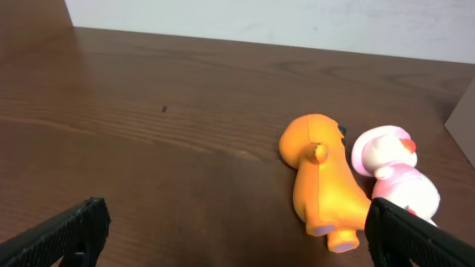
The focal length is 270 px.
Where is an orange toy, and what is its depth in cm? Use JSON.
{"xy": [332, 203], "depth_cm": 22.3}
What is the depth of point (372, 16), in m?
0.53
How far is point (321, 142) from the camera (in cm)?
26.6
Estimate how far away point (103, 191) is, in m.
0.29
